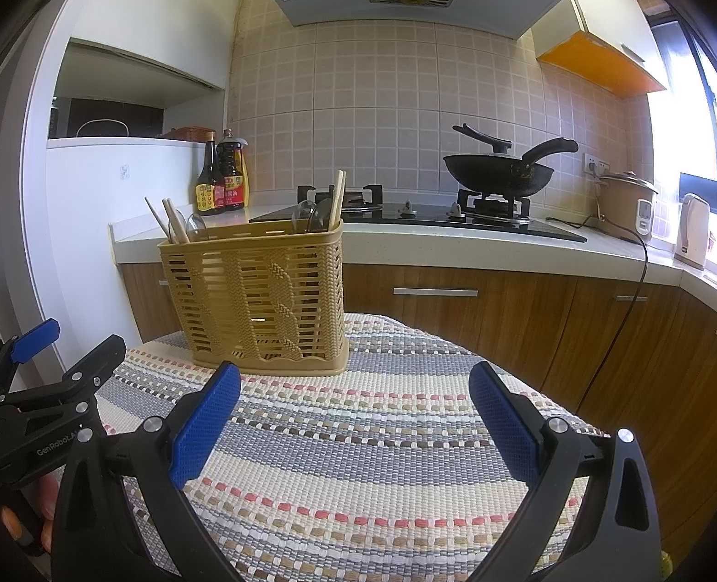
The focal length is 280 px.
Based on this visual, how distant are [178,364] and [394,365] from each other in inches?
10.14

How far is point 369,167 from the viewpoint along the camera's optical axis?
0.93 meters

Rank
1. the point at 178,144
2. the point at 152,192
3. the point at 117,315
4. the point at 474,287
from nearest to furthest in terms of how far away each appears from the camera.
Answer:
the point at 474,287 < the point at 117,315 < the point at 152,192 < the point at 178,144

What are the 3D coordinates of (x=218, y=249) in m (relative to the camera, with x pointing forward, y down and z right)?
(0.224, -0.036, -0.122)

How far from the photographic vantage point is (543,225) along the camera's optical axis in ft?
1.99

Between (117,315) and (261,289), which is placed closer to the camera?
(261,289)

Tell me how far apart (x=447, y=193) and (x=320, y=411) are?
0.91 metres

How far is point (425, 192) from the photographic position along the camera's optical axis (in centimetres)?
94.4

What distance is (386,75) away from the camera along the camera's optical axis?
78.9 centimetres

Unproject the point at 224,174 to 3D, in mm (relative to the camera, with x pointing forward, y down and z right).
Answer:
(796, -381, -440)

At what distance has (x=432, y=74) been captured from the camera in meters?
0.77

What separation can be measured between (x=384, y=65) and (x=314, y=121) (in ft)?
1.10

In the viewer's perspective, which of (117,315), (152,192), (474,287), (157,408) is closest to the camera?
(157,408)

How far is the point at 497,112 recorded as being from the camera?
0.80 m

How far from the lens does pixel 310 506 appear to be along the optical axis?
14.7 centimetres

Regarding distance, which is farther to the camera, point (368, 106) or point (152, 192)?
point (368, 106)

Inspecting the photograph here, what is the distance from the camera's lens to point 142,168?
52.4 centimetres

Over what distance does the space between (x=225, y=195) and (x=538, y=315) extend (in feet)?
3.02

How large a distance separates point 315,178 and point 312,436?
3.026 ft

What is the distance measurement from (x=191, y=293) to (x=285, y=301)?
4.03 inches

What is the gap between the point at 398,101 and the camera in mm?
827

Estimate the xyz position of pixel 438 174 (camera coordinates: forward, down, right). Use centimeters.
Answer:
(91.5, -41.4, 28.4)

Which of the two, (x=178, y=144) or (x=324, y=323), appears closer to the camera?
(x=324, y=323)
